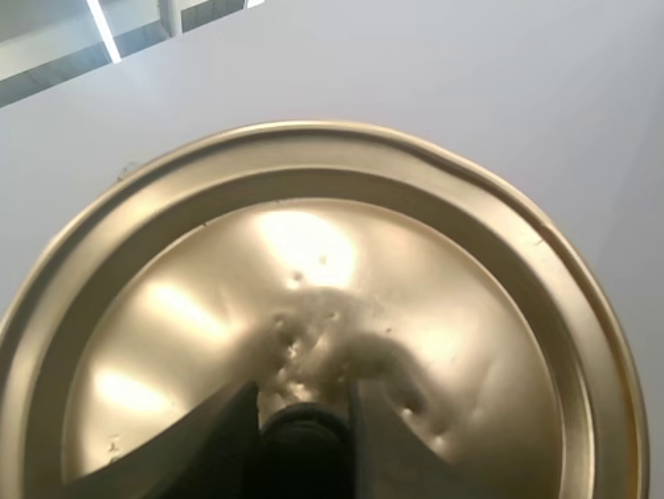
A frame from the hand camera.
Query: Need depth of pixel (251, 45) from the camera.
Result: Around 0.455m.
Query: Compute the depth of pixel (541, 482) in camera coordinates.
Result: Around 0.128m.
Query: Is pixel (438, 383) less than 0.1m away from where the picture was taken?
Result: No.
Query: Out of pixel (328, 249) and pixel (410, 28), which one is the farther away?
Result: Pixel (410, 28).
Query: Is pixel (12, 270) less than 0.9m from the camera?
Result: Yes.
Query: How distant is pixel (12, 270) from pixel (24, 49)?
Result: Around 0.185m.
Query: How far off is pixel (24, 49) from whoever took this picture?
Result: Around 0.444m.
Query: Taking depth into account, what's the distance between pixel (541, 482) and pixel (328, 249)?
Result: Around 0.084m.
